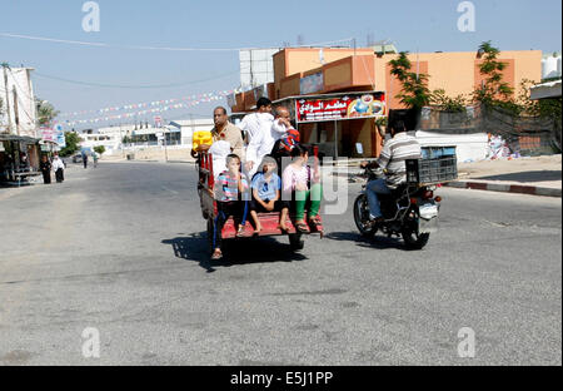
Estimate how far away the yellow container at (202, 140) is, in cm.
775.8
